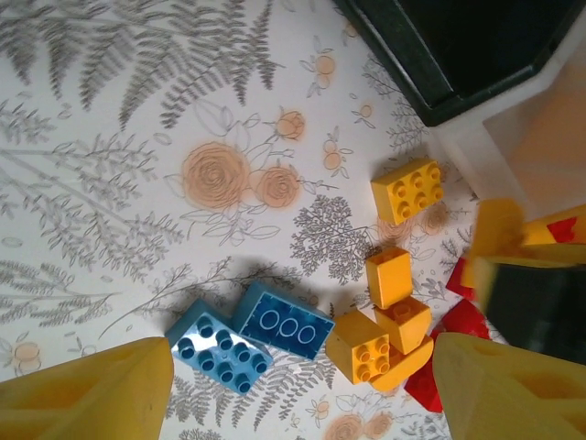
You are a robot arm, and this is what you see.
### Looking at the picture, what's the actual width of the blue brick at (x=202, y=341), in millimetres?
29

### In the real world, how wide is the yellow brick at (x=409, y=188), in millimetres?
34

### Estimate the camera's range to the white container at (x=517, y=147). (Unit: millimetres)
318

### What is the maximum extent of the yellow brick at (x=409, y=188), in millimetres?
50

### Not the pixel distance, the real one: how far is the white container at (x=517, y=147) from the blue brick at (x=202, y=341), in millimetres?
309

